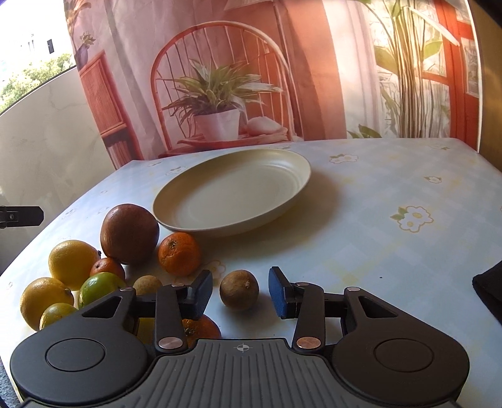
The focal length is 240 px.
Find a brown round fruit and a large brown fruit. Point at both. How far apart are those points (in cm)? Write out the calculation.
Brown round fruit: pixel (239, 289), depth ~ 12.9 cm
Large brown fruit: pixel (129, 228), depth ~ 20.3 cm
Difference across the image ~ 10.8 cm
Depth difference = 20.3 - 12.9 = 7.4 cm
Distance = sqrt(difference across the image**2 + depth difference**2) = sqrt(10.8**2 + 7.4**2) = 13.1 cm
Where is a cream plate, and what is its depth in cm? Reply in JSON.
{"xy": [232, 193], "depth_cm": 29.7}
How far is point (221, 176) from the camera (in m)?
0.35
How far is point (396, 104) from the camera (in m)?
0.40
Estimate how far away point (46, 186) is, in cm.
82.6
